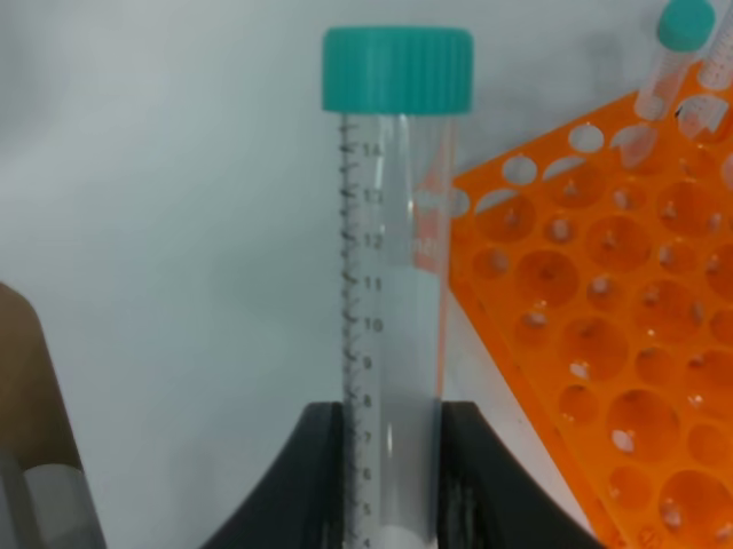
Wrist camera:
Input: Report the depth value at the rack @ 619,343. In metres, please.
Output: 0.285 m.
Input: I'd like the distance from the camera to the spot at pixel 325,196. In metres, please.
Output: 0.366 m.
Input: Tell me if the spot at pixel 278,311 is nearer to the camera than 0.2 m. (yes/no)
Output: No.
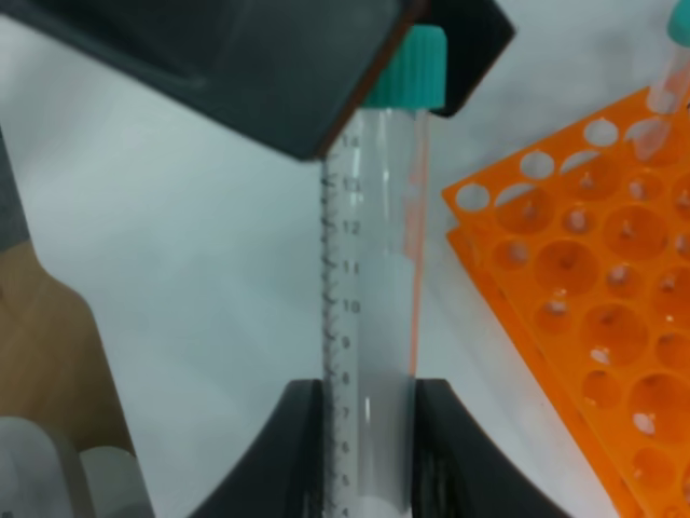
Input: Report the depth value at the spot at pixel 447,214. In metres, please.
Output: 0.355 m.
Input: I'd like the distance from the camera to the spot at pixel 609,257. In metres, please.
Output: 0.289 m.
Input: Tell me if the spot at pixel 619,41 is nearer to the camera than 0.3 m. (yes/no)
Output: No.
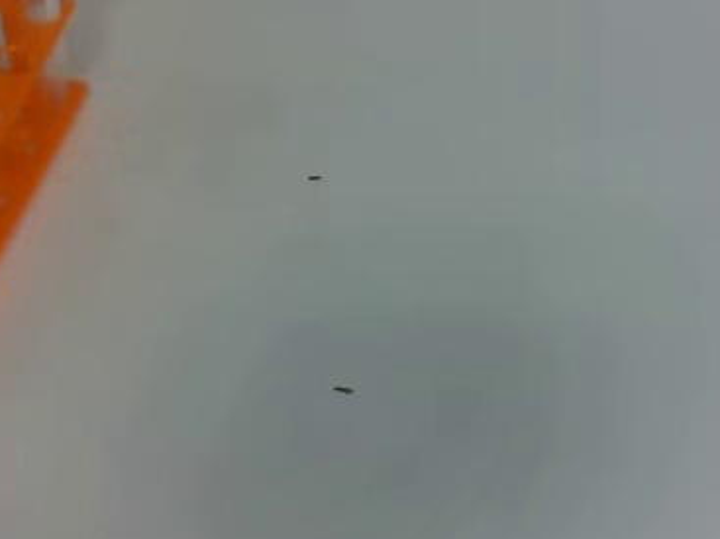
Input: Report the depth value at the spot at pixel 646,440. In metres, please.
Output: 0.454 m.
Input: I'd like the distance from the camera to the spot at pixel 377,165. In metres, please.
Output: 0.564 m.
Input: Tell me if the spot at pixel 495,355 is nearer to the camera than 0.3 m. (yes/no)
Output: No.
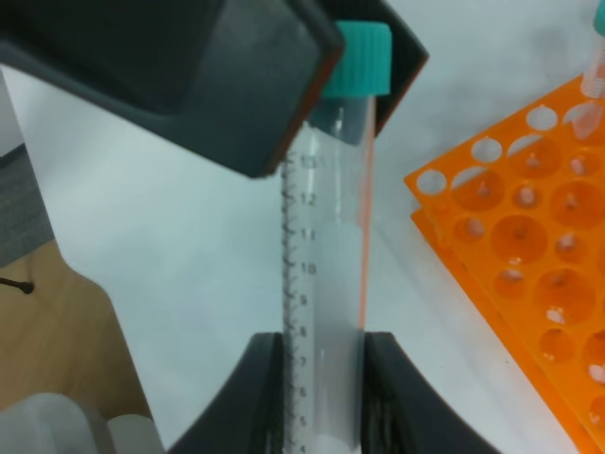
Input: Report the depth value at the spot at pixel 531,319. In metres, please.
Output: 0.276 m.
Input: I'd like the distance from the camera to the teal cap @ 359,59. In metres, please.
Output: 0.092 m.
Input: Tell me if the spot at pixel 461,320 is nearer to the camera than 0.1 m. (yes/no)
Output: No.
